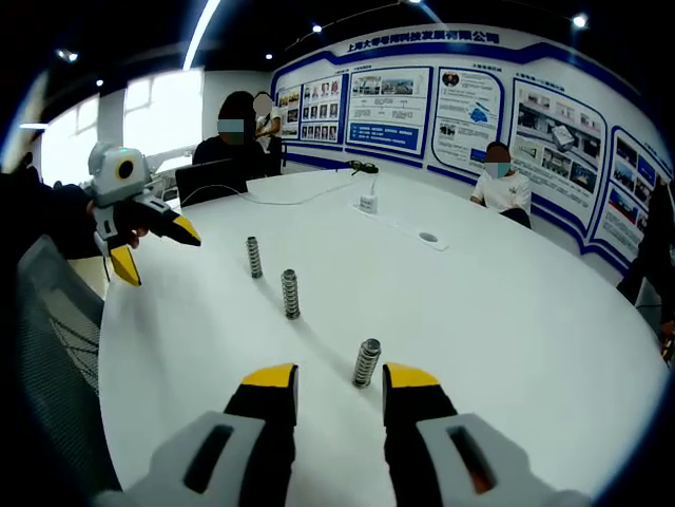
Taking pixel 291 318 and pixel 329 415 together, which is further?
pixel 291 318

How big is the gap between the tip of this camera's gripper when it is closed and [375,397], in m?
0.070

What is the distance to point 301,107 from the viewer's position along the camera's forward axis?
3.109 metres

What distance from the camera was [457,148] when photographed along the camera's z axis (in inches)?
66.92

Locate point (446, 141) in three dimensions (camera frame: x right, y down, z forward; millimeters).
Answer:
(1024, -1166, 1748)

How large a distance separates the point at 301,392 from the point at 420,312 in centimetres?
16.8

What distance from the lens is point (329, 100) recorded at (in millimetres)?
2617

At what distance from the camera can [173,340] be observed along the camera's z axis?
179mm

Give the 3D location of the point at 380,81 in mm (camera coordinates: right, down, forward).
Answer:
(460, -2106, 1949)

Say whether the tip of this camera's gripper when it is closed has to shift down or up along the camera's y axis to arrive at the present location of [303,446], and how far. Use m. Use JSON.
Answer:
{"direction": "down", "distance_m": 0.074}

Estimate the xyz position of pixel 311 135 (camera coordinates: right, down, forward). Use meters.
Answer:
(-0.477, -2.044, 3.184)

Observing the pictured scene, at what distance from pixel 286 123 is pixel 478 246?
14.075 ft

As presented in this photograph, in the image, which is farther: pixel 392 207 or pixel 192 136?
pixel 192 136

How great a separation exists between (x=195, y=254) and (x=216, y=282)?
10.8 cm

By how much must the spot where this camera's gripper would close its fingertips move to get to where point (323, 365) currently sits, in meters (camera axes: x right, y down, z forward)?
(-0.020, 0.034, 0.062)

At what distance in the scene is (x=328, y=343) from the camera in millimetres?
209

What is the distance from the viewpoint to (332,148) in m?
2.946

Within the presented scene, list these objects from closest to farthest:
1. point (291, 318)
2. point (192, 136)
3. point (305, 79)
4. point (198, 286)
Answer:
point (291, 318) < point (198, 286) < point (305, 79) < point (192, 136)

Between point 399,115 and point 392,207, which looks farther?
point 399,115

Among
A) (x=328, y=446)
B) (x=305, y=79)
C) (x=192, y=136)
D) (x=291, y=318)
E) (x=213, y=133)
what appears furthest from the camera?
(x=213, y=133)

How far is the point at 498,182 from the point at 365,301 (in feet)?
5.375

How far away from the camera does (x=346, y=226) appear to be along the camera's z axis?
45.4cm

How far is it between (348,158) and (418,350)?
3003 millimetres

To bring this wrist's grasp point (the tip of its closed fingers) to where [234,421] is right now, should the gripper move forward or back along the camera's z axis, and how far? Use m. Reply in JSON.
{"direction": "back", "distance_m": 0.072}

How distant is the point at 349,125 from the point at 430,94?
1.225m

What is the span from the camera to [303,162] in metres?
3.600

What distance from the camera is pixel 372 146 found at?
2.434 metres
